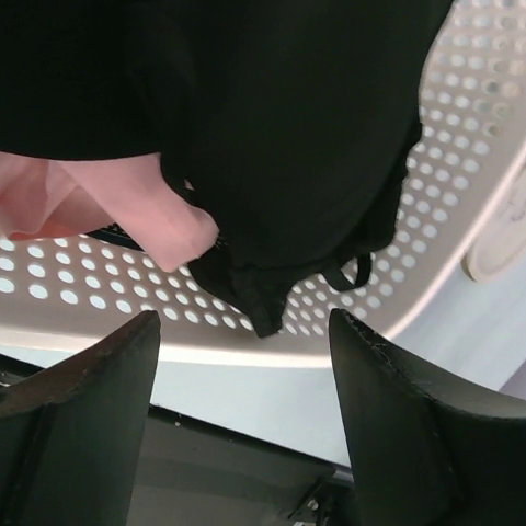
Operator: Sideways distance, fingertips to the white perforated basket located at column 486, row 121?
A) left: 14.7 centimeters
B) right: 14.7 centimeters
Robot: B
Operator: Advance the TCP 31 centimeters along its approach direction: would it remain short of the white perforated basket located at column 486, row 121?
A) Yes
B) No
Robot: B
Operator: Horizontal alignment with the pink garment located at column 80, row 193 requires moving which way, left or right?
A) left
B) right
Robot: A
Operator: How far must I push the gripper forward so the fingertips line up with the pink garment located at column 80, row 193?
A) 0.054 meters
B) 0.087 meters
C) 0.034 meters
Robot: A
